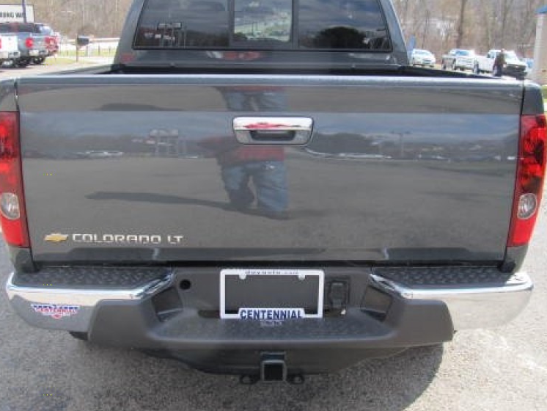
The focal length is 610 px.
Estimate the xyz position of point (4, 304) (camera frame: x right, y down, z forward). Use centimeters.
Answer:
(-189, 70, 426)

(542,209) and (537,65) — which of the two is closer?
(542,209)

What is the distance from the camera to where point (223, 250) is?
8.26 ft

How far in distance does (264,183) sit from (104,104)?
0.70 metres

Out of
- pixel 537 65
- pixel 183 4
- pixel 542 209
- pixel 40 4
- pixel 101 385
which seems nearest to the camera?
pixel 101 385

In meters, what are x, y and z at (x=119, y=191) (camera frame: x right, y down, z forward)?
(-0.62, -0.06, 2.43)

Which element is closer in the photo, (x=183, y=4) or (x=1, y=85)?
(x=1, y=85)

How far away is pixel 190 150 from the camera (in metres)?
2.38

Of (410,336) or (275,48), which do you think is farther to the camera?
(275,48)

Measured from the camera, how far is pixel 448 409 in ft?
10.2

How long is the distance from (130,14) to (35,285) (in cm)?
256

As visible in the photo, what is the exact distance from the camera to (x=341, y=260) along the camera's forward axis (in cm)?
255

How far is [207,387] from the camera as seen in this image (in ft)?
10.7

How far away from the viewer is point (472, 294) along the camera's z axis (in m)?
2.48

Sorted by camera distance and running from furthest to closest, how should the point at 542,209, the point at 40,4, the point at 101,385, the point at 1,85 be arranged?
the point at 40,4, the point at 542,209, the point at 101,385, the point at 1,85

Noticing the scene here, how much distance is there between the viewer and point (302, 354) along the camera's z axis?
2525 mm

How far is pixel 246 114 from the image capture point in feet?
7.77

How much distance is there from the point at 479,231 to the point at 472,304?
0.31 metres

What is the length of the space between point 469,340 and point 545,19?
112 ft

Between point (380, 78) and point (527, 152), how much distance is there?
669 mm

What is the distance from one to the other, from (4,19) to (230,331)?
50749 mm

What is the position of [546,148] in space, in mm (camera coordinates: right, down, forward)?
(1129, -235, 2506)

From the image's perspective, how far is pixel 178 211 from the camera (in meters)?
2.46
